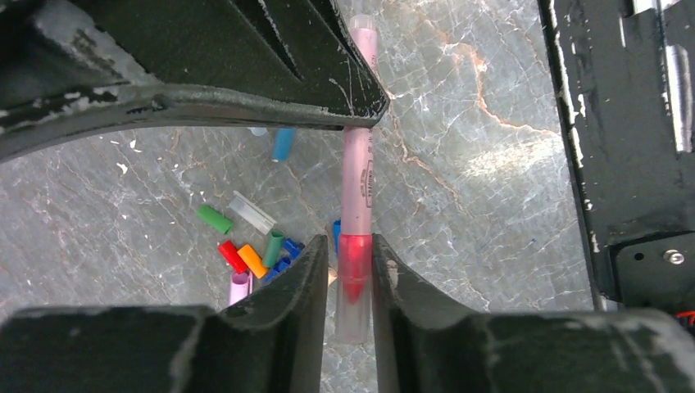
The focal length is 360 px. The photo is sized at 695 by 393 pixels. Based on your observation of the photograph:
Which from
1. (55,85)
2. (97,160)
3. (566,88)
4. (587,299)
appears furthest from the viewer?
(97,160)

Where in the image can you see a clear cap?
(251, 213)

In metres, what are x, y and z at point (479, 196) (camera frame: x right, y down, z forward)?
(0.097, -0.001, 0.272)

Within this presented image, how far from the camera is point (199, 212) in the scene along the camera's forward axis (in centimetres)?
30.3

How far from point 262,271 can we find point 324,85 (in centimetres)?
23.3

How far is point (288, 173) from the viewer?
28.9cm

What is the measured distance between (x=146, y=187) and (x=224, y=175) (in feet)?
0.25

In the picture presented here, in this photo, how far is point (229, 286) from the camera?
0.33 m

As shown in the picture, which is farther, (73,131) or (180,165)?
(180,165)

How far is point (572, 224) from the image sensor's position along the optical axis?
268mm

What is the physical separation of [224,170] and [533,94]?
0.25 meters

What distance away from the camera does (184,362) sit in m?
0.03

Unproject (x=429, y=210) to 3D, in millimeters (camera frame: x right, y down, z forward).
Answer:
(61, 10, 280)

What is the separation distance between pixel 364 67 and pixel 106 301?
1.226 ft

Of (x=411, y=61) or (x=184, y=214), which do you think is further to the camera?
(x=184, y=214)

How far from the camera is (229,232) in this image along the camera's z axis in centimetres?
31.1

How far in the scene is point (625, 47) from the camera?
0.23 m

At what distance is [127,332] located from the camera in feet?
0.11
